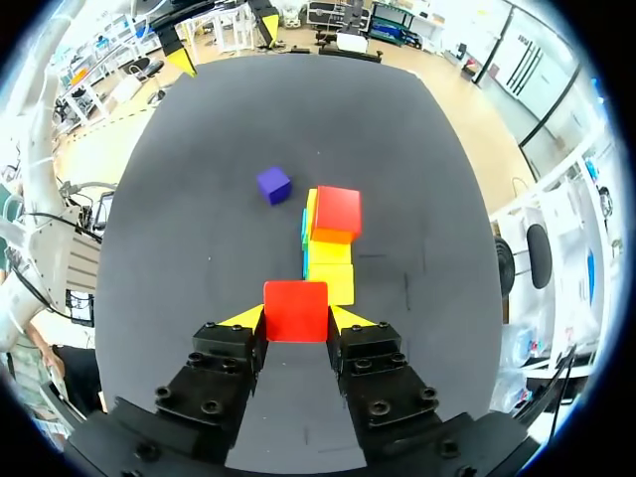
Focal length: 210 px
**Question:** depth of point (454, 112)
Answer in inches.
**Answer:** 61.3

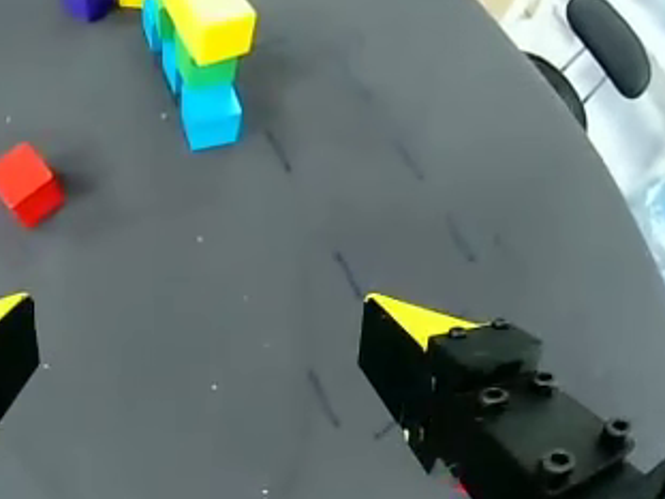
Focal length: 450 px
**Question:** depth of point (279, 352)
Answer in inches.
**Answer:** 9.3

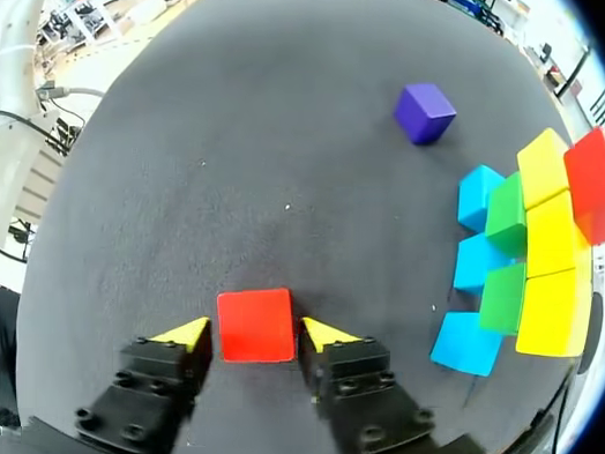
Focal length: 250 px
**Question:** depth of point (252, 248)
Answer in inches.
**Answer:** 5.0

